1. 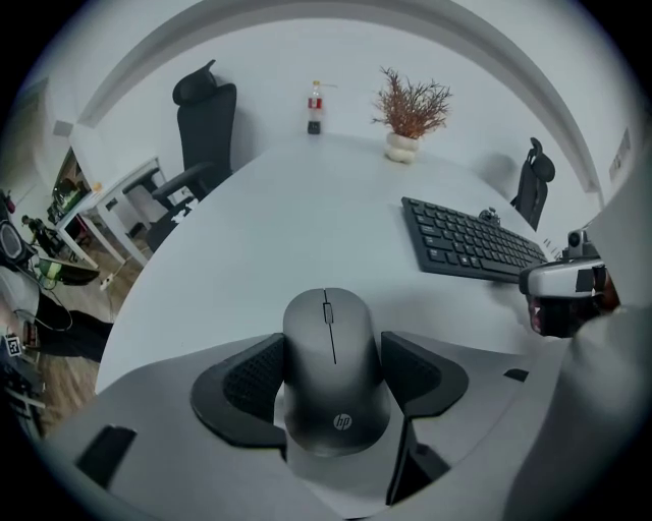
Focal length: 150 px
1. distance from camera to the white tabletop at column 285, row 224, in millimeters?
180 mm.
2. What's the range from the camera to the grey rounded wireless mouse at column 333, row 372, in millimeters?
72 mm.
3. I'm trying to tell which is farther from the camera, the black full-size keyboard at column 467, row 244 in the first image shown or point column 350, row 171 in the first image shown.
Point column 350, row 171 in the first image shown.
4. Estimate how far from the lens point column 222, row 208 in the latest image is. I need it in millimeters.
195 mm.
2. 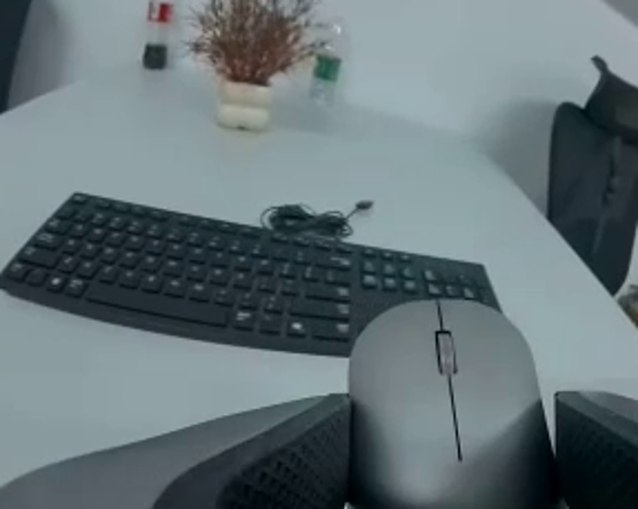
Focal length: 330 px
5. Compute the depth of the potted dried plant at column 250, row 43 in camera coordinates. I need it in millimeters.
502 mm.
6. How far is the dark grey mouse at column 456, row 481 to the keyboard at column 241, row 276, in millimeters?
242 mm.
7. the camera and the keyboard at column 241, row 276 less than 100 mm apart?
No.
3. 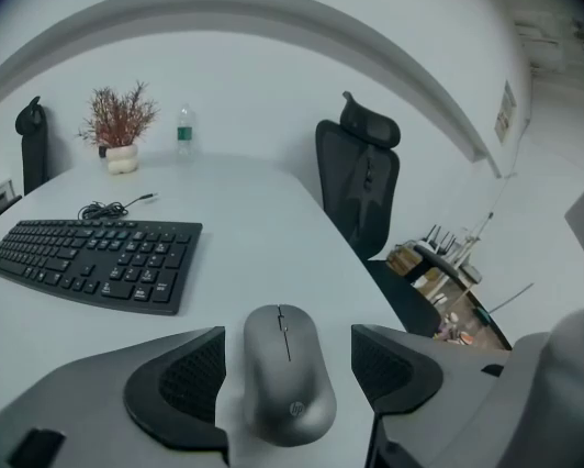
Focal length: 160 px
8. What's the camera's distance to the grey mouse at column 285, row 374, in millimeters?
91 mm.
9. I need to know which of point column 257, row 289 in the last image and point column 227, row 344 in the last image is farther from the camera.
Point column 257, row 289 in the last image.
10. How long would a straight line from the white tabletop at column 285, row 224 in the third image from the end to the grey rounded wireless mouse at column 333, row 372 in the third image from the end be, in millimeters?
160 mm.
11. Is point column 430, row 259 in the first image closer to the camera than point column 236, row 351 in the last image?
No.
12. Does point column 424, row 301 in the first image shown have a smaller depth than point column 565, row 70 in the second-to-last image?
Yes.
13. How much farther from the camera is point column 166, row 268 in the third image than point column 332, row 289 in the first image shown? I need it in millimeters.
34 mm.
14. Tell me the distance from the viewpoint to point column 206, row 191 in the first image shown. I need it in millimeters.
472 mm.
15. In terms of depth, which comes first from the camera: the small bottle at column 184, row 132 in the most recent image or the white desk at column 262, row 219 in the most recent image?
The white desk.
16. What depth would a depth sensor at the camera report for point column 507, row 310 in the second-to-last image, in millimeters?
323 mm.
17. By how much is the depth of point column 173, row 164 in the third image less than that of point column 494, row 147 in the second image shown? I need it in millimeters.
433 mm.
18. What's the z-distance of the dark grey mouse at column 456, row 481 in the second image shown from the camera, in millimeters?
72 mm.
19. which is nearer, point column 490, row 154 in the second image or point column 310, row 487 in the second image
Point column 310, row 487 in the second image.
